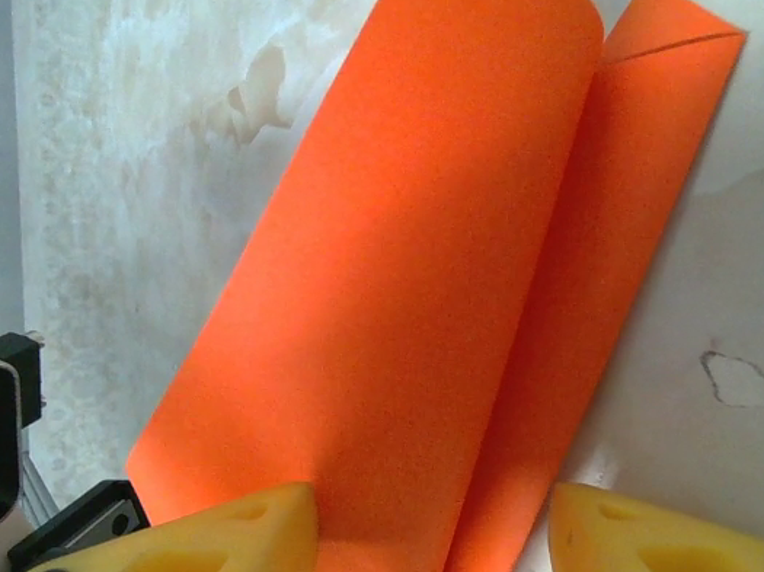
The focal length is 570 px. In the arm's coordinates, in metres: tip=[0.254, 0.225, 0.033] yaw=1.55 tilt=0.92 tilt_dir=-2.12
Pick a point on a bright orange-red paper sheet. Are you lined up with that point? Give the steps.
Bright orange-red paper sheet: at (403, 348)
Going straight down, the gripper lands at: (461, 502)
Gap right in the image ≈ -0.003 m
Gap up in the image ≈ 0.027 m
Image right, in the arm's axes = (cos(yaw), sin(yaw)) = (cos(1.55), sin(1.55)) = (0.021, 1.000)
Image up, in the arm's axes = (-sin(yaw), cos(yaw)) = (-1.000, 0.021)
Move = gap right · image right + gap up · image up = -0.003 · (0.021, 1.000) + 0.027 · (-1.000, 0.021) = (-0.027, -0.002) m
Target = tip + move = (0.254, 0.225) + (-0.027, -0.002) = (0.227, 0.223) m
Distance to move = √((-0.027)² + (-0.002)²) = 0.027 m
Lined up (within 0.02 m)? 0.027 ≥ 0.02, so no
